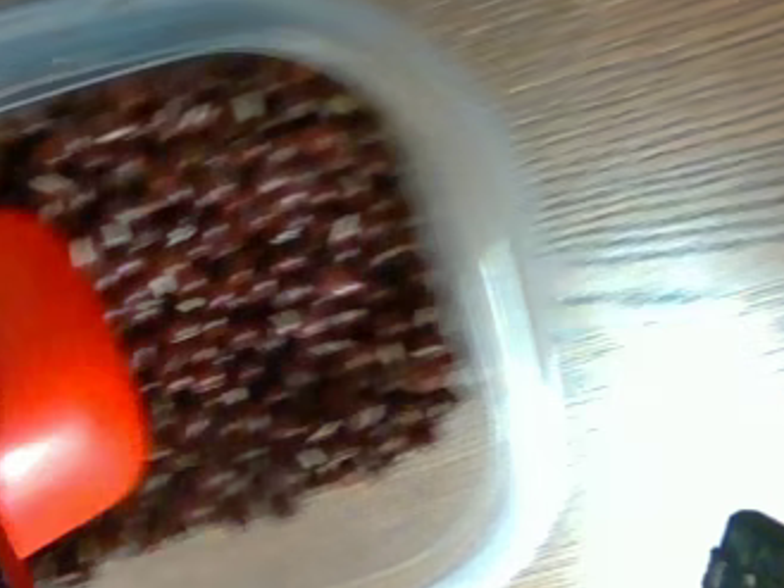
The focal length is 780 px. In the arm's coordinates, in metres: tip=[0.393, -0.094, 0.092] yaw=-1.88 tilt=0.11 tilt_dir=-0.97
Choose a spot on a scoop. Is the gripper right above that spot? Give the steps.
Scoop: pixel (20, 367)
Spot straight below the gripper: (332, 340)
Gap right in the picture ≈ -0.050 m
Gap up in the picture ≈ 0.008 m, after correcting for the viewing angle (in raw pixels, the point is below the landing spot)
Picture right, in the arm's axes = (cos(yaw), sin(yaw)) = (cos(-1.88), sin(-1.88)) = (-0.304, -0.953)
Picture up, in the arm's axes = (-sin(yaw), cos(yaw)) = (0.953, -0.304)
Move = gap right · picture right + gap up · picture up = -0.050 · (-0.304, -0.953) + 0.008 · (0.953, -0.304) = (0.023, 0.045) m
Target = tip + move = (0.393, -0.094) + (0.023, 0.045) = (0.416, -0.049) m
Length of the move = √(0.023² + 0.045²) = 0.051 m
Lined up (within 0.02 m)? 0.051 ≥ 0.02, so no
